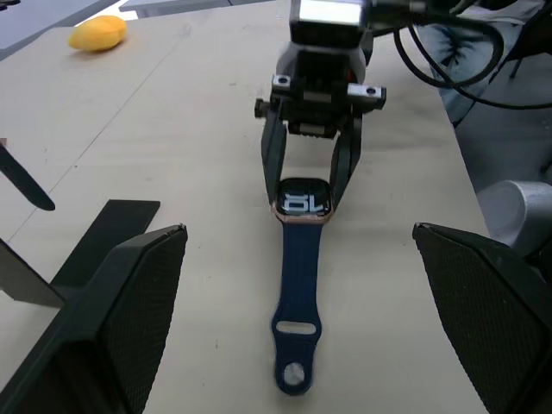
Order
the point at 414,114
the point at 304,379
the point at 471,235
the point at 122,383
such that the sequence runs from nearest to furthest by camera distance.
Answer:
the point at 122,383
the point at 471,235
the point at 304,379
the point at 414,114

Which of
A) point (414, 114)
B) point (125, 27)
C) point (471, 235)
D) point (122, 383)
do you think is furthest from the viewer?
point (125, 27)

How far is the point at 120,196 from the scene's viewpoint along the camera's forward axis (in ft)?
1.19

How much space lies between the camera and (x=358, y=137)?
0.793ft

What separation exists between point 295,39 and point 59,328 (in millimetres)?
193

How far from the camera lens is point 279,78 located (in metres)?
0.23

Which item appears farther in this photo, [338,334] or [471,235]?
[338,334]

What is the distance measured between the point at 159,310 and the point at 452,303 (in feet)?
0.23

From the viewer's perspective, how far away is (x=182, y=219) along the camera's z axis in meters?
0.32

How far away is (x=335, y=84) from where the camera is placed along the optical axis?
222 mm

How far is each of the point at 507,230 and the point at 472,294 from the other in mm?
407

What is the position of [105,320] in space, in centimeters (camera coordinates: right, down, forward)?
(-2.9, 1.9, 5.7)

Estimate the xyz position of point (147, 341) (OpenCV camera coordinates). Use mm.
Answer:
(-27, 29, 72)

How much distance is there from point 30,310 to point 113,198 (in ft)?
0.44

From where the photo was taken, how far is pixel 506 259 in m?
0.07

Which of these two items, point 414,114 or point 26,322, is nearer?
point 26,322

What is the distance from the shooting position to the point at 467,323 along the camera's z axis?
77mm

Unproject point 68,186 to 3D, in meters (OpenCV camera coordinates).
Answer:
(-0.242, -0.022, 0.394)

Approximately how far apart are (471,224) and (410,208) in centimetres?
4.6

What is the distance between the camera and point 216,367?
21.4 cm

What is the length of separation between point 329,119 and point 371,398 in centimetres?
18.3

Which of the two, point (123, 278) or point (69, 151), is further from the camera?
point (69, 151)

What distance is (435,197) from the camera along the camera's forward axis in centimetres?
28.7
